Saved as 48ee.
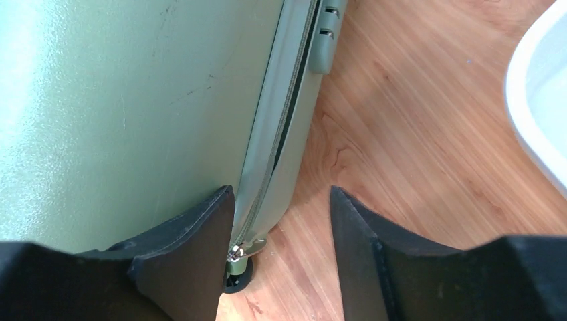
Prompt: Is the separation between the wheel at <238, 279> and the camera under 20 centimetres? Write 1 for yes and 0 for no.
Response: 0

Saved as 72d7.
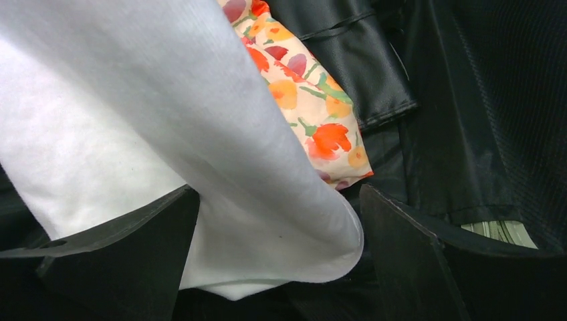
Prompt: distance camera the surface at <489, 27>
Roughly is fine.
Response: 28 centimetres

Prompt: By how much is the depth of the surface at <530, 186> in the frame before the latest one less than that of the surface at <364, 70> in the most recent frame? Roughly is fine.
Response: 7 centimetres

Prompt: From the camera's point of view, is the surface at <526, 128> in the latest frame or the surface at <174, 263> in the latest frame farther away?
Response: The surface at <526, 128> in the latest frame

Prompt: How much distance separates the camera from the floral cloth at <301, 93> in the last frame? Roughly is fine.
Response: 24 centimetres

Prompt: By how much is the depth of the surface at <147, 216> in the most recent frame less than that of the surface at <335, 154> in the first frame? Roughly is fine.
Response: 18 centimetres

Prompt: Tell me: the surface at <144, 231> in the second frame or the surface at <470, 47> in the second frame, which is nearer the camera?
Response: The surface at <144, 231> in the second frame

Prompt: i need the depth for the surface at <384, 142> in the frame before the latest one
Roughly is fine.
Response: 26 centimetres

